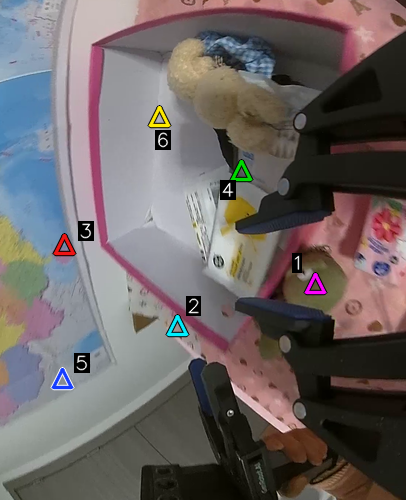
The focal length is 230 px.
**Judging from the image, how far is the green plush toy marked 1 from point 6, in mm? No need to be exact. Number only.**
282

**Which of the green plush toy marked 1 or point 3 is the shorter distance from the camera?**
green plush toy marked 1

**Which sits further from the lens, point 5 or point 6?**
point 5

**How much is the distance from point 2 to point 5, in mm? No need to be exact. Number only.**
385

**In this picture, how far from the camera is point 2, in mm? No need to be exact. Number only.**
494

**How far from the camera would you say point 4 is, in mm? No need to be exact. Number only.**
210

